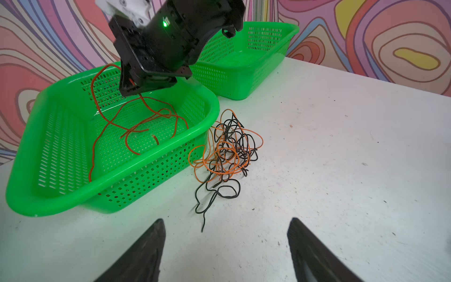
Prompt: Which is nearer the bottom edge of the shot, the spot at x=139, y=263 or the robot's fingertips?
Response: The spot at x=139, y=263.

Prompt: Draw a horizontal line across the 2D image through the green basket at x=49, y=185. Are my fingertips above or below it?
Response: Below.

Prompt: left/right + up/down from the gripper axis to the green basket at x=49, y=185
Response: Left by 8.7 inches / down by 2.0 inches.

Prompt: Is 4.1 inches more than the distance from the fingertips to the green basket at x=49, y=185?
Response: No.

